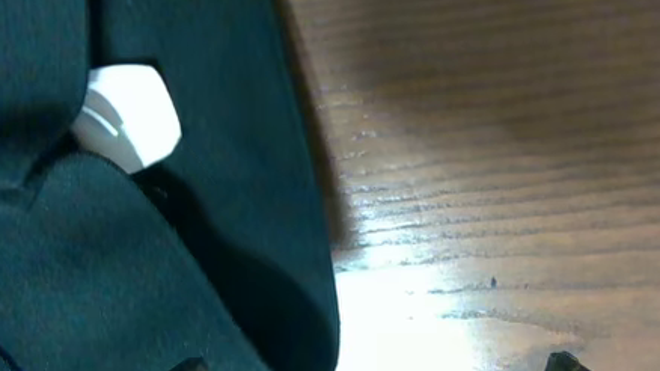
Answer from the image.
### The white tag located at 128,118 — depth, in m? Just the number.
0.152

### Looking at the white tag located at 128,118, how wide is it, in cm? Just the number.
3.4

